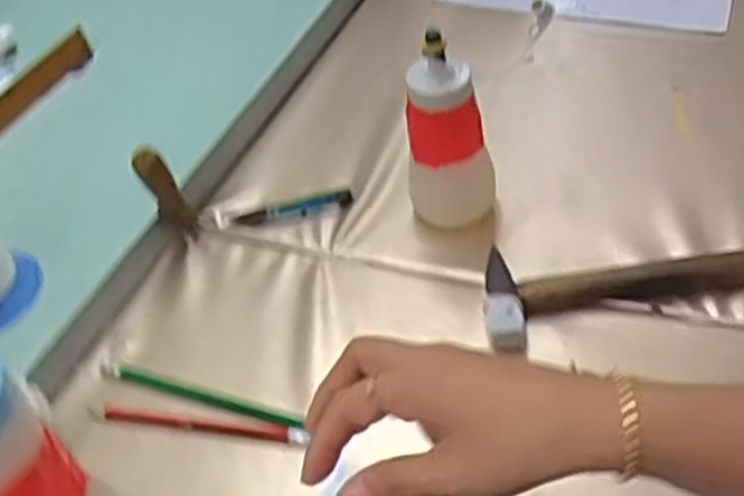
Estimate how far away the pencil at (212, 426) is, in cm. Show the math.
Edge pixels: (92, 412), (306, 439)
Real size parallel to the image plane ≈ 13.3 cm
Size in pixels = √((306 - 92)² + (439 - 412)²) = 216 px
Focal length ≈ 840 px
Distance = focal length × real size / size in pixels = 840 × 13.3 / 216 = 51.7 cm
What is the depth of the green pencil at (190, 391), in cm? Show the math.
Edge pixels: (101, 366), (304, 425)
Real size parallel to the image plane ≈ 13.4 cm
Size in pixels = √((304 - 101)² + (425 - 366)²) = 211 px
Distance = focal length × real size / size in pixels = 840 × 13.4 / 211 = 53.3 cm
